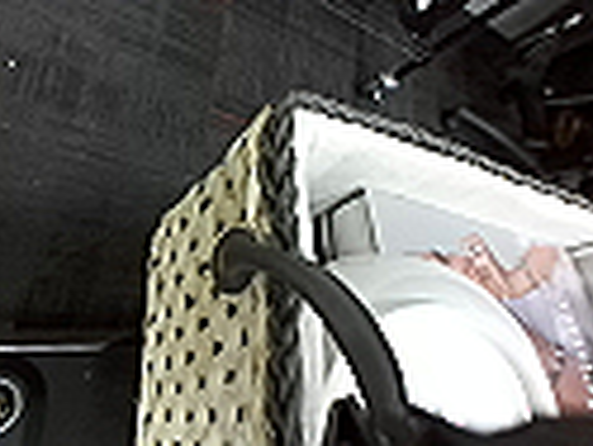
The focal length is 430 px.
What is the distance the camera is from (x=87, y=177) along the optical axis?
75.3 cm

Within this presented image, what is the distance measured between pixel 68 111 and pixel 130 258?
0.940ft

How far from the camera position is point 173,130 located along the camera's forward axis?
868 mm

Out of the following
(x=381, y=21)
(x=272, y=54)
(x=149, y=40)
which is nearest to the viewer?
(x=149, y=40)

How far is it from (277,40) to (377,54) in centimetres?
36.9

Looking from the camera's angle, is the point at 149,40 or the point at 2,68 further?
the point at 149,40

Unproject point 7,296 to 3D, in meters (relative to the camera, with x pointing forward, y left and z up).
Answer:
(0.651, 0.453, -0.115)

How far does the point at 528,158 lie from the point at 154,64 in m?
1.152

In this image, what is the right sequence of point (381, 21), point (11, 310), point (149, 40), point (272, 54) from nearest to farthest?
point (11, 310) → point (149, 40) → point (272, 54) → point (381, 21)

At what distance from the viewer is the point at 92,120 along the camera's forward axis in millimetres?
779

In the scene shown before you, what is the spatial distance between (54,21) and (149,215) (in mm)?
396

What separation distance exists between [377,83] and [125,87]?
66.0 cm

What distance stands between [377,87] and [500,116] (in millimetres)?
736

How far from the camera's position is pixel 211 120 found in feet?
3.025

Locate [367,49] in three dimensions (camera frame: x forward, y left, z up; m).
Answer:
(1.282, -0.211, 0.515)

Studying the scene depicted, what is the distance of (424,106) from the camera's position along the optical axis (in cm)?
137.4

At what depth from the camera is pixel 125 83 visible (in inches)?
32.78

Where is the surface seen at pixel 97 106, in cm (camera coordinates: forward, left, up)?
(79.1, 37.2, 21.7)

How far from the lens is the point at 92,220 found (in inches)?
29.35

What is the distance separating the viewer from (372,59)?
4.222 ft

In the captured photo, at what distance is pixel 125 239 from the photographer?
2.522 feet

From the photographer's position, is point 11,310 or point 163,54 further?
point 163,54

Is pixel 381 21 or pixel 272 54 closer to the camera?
pixel 272 54
